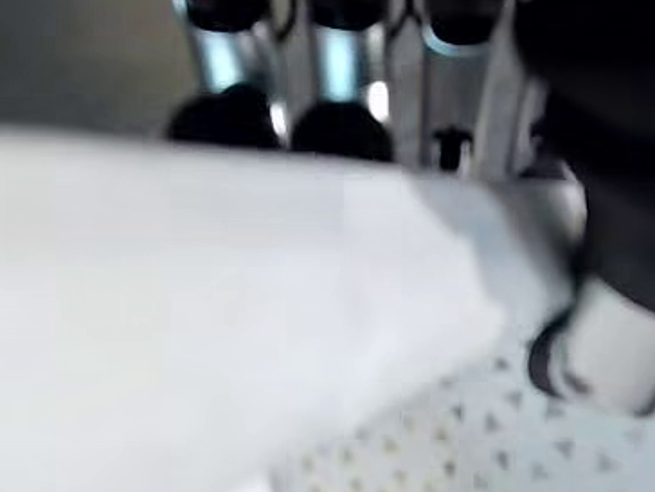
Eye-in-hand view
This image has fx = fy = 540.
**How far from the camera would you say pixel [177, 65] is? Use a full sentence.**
From the lens, pixel [177, 65] is about 12.8 cm away.

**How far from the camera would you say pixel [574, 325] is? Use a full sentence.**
From the lens, pixel [574, 325] is about 5.9 cm away.

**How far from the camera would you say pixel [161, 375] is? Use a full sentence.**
From the lens, pixel [161, 375] is about 4.9 cm away.

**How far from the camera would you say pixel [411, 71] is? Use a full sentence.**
From the lens, pixel [411, 71] is about 12.5 cm away.

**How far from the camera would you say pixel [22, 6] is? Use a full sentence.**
From the lens, pixel [22, 6] is about 10.2 cm away.

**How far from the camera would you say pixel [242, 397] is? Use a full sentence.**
From the lens, pixel [242, 397] is about 5.3 cm away.

